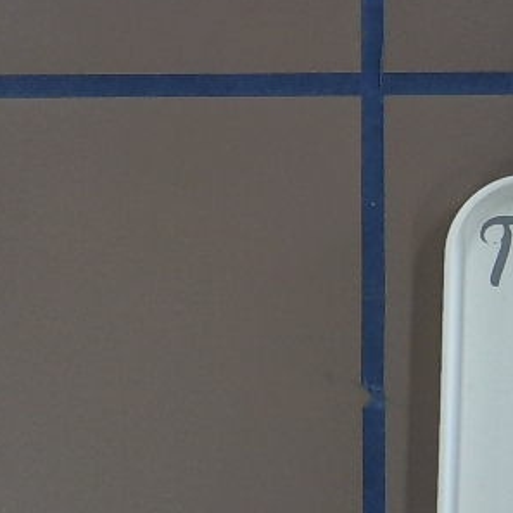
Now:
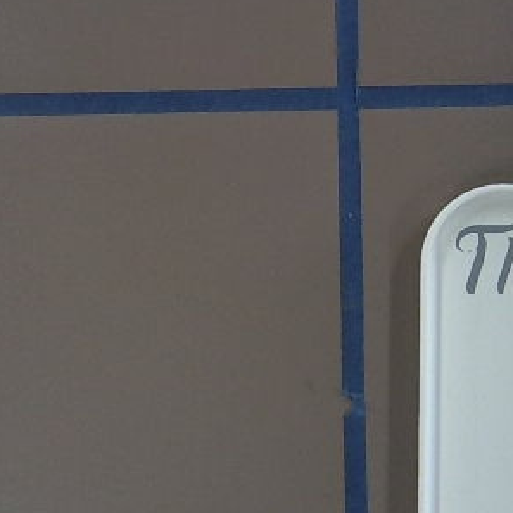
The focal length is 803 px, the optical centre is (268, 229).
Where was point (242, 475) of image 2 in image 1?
[258, 467]
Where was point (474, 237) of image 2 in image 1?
[499, 228]
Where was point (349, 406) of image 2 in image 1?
[368, 399]
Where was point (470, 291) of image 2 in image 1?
[494, 283]
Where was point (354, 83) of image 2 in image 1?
[379, 69]
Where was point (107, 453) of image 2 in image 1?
[122, 442]
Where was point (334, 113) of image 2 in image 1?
[357, 99]
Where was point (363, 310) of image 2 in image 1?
[384, 300]
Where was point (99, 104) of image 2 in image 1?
[117, 87]
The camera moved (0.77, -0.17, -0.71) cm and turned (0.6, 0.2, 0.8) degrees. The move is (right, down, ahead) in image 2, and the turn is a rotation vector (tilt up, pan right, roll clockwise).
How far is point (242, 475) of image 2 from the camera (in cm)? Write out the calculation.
In image 1: (258, 467)
Lens distortion: small
Corrected for the turn = (258, 467) rotated by (-0.6, -0.2, -0.8) degrees = (259, 476)
Shift in x = 259 - 242 = 17 px
Pixels from centre = 259 - 268 = -9 px
Depth = (focal length × move right - pixels from centre × move ahead) / shift = (803 × 0.77 - (-9) × (-0.71)) / 17 = (618.31 - 6.39) / 17 = 611.92 / 17 = 36.0 cm
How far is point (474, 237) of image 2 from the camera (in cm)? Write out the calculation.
In image 1: (499, 228)
Lens distortion: small
Corrected for the turn = (499, 228) rotated by (-0.6, -0.2, -0.8) degrees = (496, 233)
Shift in x = 496 - 474 = 22 px
Pixels from centre = 496 - 268 = 228 px
Depth = (focal length × move right - pixels from centre × move ahead) / shift = (803 × 0.77 - 228 × (-0.71)) / 22 = (618.31 - (-161.88)) / 22 = 780.19 / 22 = 35.5 cm
